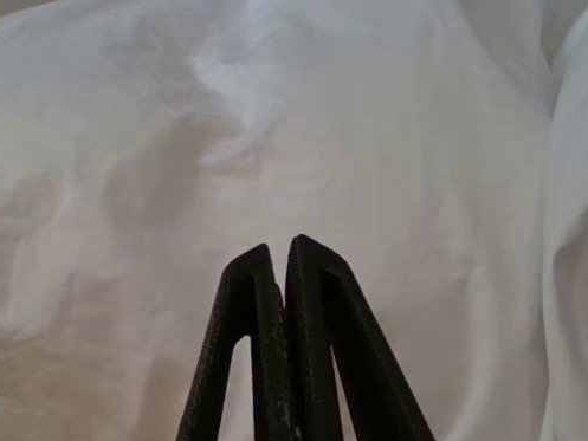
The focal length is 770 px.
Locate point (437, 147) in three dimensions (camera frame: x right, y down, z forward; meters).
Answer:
(0.067, -0.034, 0.383)

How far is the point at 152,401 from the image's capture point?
332 mm

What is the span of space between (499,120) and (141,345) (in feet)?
0.657

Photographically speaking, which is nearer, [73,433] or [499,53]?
[73,433]

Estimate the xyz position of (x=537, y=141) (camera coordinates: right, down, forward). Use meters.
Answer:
(0.109, -0.035, 0.367)

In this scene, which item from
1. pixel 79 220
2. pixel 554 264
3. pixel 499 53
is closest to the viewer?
pixel 554 264

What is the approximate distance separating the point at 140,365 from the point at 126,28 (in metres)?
0.253

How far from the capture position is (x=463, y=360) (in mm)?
330

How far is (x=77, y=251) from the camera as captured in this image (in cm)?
35.2

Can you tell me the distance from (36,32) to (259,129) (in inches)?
6.77

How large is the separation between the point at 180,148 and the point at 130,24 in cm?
14.8

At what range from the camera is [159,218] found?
1.214 ft

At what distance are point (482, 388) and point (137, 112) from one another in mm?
224

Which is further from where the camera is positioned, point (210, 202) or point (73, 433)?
point (210, 202)

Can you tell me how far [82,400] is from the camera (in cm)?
33.4

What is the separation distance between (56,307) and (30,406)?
1.83 inches

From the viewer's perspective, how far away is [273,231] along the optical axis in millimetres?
368

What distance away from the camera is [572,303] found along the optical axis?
322mm

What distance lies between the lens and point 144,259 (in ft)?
1.163

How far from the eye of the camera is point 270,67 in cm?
45.8

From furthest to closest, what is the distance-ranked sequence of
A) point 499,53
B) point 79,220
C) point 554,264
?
point 499,53, point 79,220, point 554,264

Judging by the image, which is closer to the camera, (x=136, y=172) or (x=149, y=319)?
(x=149, y=319)

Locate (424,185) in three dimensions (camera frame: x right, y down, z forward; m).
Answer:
(0.059, -0.016, 0.370)
